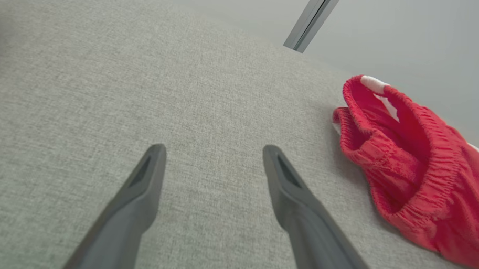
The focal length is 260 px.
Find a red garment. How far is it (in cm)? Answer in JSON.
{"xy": [476, 211], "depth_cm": 15.2}
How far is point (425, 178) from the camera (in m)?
0.156
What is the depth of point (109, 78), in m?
0.179
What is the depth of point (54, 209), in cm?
11.4
